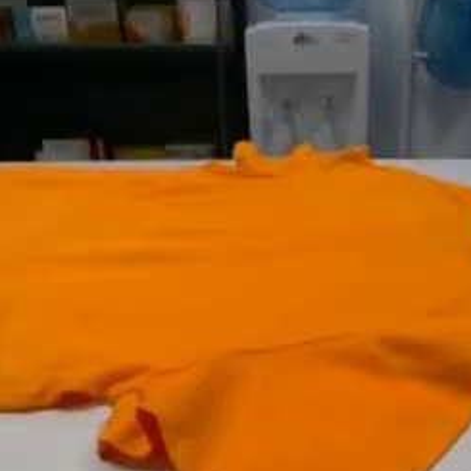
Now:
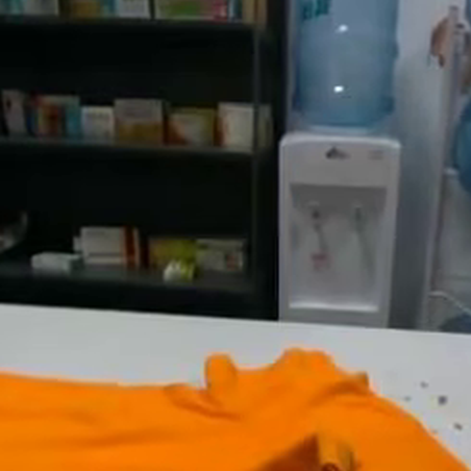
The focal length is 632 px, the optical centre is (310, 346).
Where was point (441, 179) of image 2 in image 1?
[410, 65]
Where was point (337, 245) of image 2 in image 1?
[310, 136]
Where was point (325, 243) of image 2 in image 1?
[298, 135]
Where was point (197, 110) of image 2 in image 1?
[153, 7]
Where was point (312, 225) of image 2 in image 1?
[283, 118]
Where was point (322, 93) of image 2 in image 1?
out of view
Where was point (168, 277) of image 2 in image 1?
hidden
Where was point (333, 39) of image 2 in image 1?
out of view
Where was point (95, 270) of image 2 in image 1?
hidden
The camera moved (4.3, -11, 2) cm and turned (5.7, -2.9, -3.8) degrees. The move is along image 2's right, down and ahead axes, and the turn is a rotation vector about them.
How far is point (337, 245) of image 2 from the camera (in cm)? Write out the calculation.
In image 1: (310, 136)
Lens distortion: small
Corrected for the turn = (310, 136) rotated by (-5.7, 2.9, 3.8) degrees = (353, 205)
Shift in y = 205 − 245 = -40 px
Pixels from centre = 205 − 346 = -141 px
Depth = (focal length × move down − pixels from centre × move ahead) ÷ shift = (632 × (-11) − (-141) × 2) ÷ (-40) = (-6952 − (-282)) ÷ (-40) = -6670 ÷ (-40) = 166.8 cm
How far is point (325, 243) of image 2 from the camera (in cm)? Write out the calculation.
In image 1: (298, 135)
Lens distortion: small
Corrected for the turn = (298, 135) rotated by (-5.7, 2.9, 3.8) degrees = (341, 203)
Shift in y = 203 − 243 = -40 px
Pixels from centre = 203 − 346 = -143 px
Depth = (focal length × move down − pixels from centre × move ahead) ÷ shift = (632 × (-11) − (-143) × 2) ÷ (-40) = (-6952 − (-286)) ÷ (-40) = -6666 ÷ (-40) = 166.7 cm
